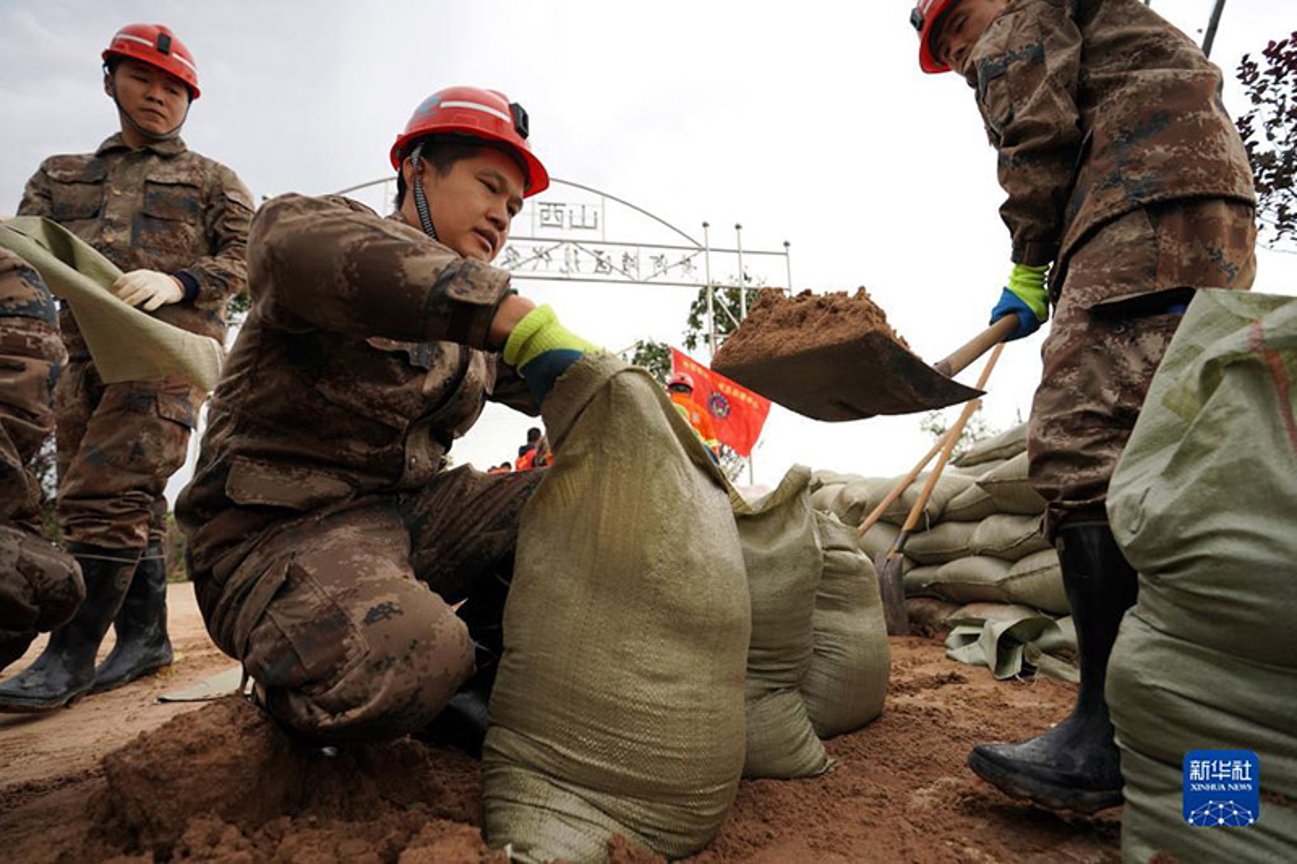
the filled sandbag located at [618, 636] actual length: 0.6 metres
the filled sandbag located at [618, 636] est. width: 0.3 metres
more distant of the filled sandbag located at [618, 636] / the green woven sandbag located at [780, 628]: the green woven sandbag
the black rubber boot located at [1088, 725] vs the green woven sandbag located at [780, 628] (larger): the green woven sandbag
